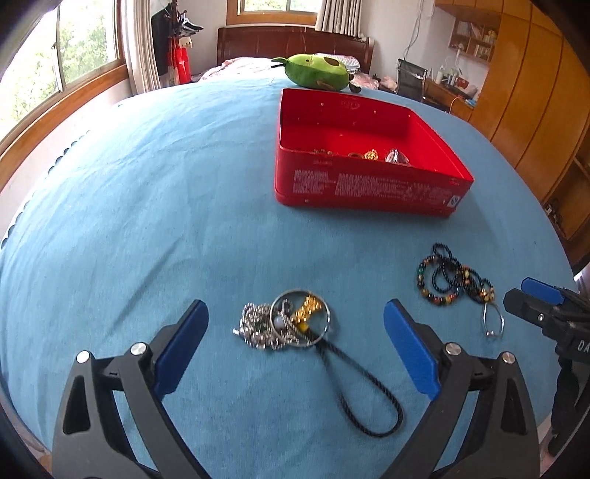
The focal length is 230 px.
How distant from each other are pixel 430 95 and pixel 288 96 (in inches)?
99.78

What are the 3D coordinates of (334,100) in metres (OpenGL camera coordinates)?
(0.067, 0.253, -0.341)

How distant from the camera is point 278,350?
0.522ft

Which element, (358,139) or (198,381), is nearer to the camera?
(198,381)

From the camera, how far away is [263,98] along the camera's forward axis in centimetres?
44.8

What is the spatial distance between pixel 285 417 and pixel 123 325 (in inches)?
6.18

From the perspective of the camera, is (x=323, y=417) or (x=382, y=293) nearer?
(x=323, y=417)

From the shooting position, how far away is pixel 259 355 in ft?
0.510

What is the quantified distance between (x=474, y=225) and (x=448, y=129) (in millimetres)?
432

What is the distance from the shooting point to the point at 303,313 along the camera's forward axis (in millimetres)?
173

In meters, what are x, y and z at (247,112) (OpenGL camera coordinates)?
(-0.097, 0.258, -0.390)

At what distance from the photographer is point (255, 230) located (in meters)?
0.222

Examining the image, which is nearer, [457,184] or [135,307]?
[135,307]

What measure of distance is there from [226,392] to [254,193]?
0.669 ft

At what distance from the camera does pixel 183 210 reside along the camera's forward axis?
9.01 inches

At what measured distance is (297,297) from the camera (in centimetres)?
18.6

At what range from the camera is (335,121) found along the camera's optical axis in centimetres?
37.4

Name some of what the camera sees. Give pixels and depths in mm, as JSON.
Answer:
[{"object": "red box", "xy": [369, 188], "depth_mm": 225}, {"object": "blue tablecloth", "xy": [148, 184], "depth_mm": 252}, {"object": "gold charm", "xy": [306, 313], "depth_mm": 173}]
